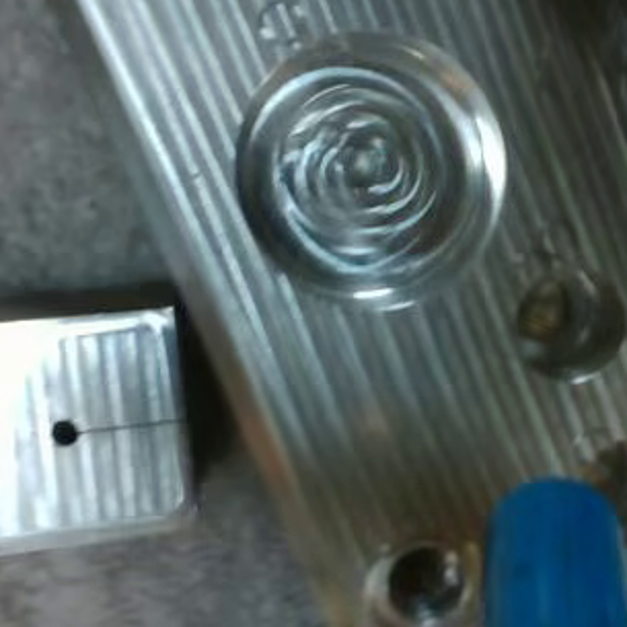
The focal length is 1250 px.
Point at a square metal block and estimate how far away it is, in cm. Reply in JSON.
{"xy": [58, 412], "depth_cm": 20.9}
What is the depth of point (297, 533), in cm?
19.6
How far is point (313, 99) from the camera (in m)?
0.185
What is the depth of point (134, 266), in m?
0.236
